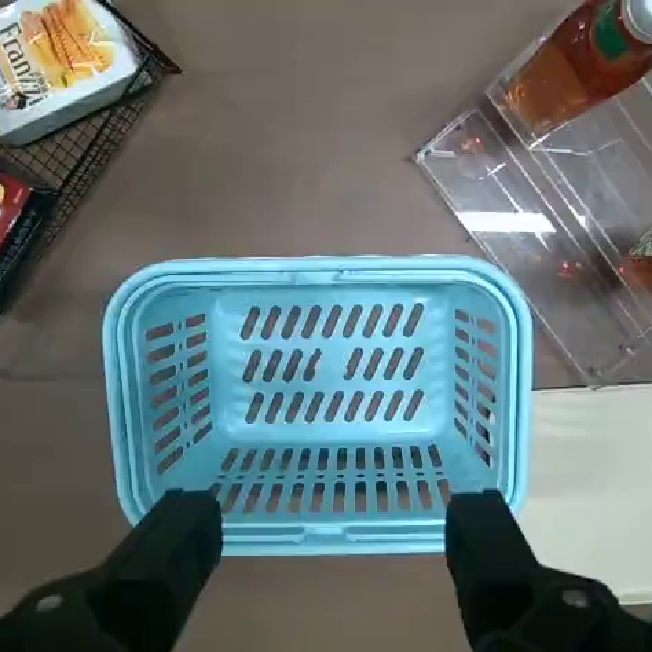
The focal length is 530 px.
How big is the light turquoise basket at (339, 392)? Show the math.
Physical size ≈ 31.9 cm
Edges: (109, 405), (530, 405)
Size in pixels = 530 − 109 = 421 px
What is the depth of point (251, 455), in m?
0.558
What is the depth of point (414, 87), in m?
0.539
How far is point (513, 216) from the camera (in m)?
0.559
